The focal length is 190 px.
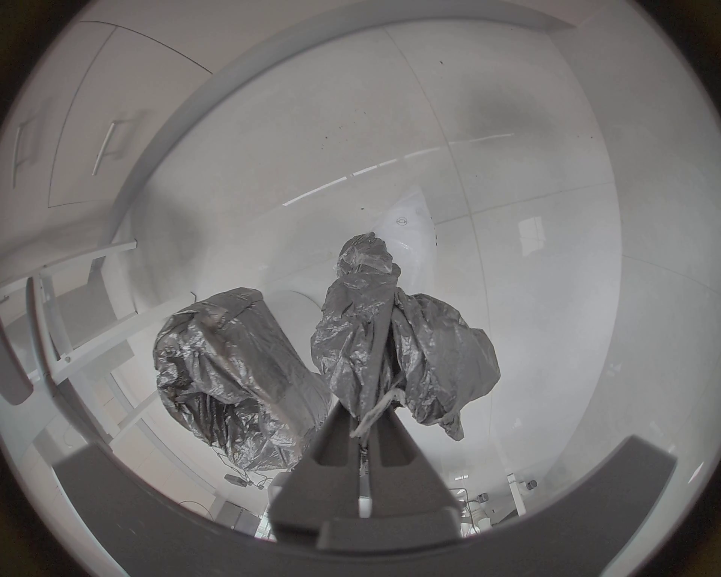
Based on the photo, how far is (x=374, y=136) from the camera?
11.27 inches

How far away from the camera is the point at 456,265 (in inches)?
13.35

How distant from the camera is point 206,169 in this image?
0.333m

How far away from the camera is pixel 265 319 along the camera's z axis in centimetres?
20.5

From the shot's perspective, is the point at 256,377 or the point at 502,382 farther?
the point at 502,382

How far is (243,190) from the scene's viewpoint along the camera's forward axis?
0.340 meters

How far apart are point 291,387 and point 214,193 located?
44.4cm

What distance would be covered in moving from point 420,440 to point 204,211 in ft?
2.865

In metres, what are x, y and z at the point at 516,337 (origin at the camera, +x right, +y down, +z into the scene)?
(0.361, 0.113, 0.367)

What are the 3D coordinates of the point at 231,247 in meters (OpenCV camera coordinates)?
(-0.289, -0.093, 0.382)

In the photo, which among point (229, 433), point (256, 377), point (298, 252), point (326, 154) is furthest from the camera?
point (298, 252)

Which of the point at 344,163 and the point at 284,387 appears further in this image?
the point at 344,163

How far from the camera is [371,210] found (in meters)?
0.328

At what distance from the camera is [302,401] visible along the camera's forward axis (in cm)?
18.3

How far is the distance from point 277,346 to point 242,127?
44.9 centimetres

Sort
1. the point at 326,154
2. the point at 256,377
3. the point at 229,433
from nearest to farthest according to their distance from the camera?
the point at 256,377 → the point at 229,433 → the point at 326,154

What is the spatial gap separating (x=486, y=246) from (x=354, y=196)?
0.259m

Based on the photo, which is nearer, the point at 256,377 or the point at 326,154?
the point at 256,377

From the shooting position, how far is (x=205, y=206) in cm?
36.0

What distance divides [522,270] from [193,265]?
0.770 meters

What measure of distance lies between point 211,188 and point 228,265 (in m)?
0.185

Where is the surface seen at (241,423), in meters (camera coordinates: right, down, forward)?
(-0.194, 0.220, 0.247)

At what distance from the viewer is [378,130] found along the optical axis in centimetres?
28.2
